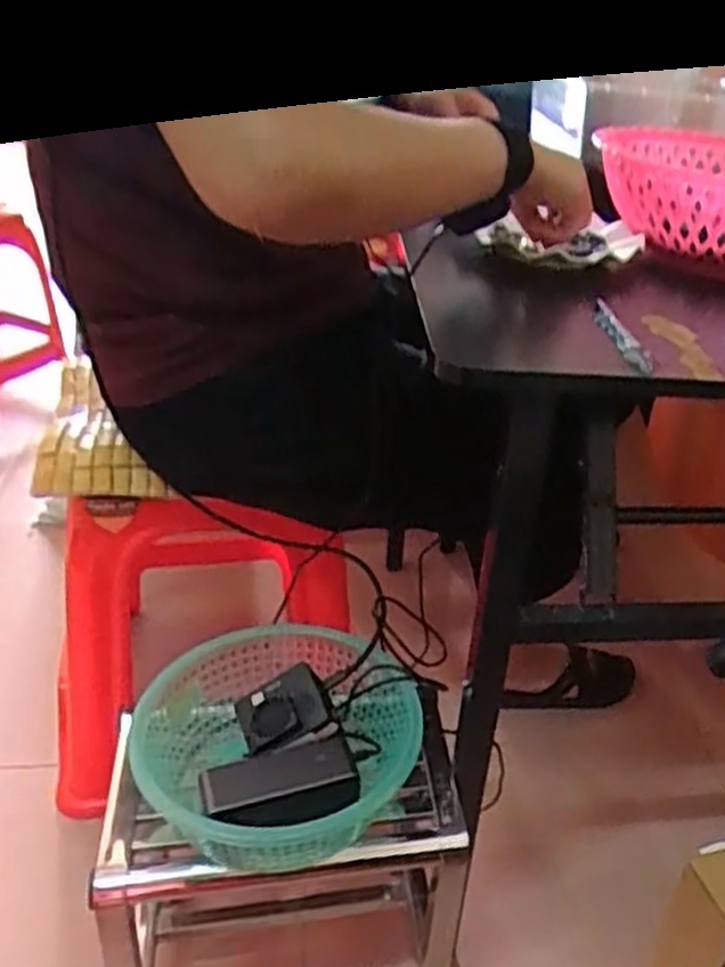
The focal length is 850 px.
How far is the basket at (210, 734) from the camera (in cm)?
76.3
